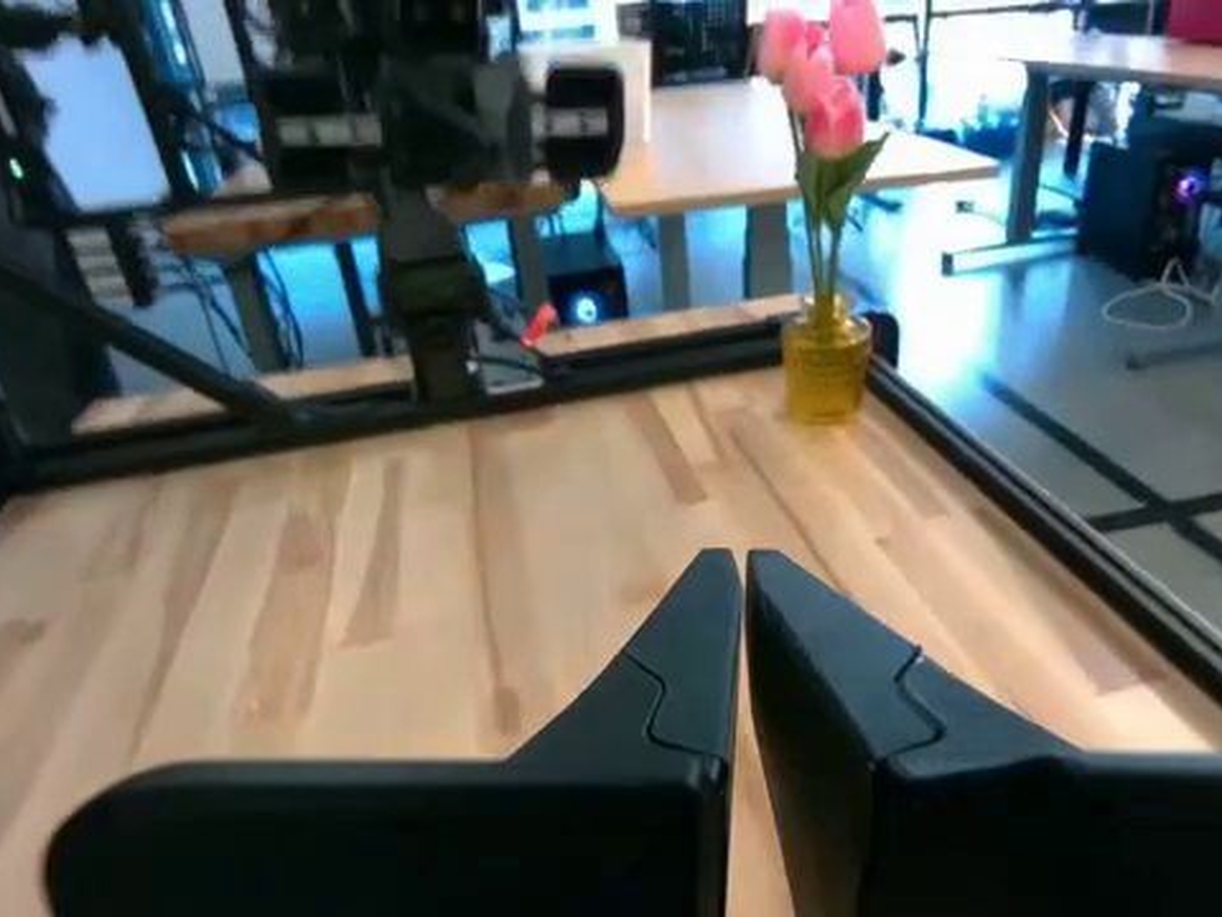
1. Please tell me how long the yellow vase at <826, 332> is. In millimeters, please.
103
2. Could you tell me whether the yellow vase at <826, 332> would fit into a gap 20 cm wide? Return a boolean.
True
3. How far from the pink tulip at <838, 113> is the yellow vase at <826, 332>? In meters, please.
0.237
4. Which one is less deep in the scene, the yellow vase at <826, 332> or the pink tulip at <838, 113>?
pink tulip
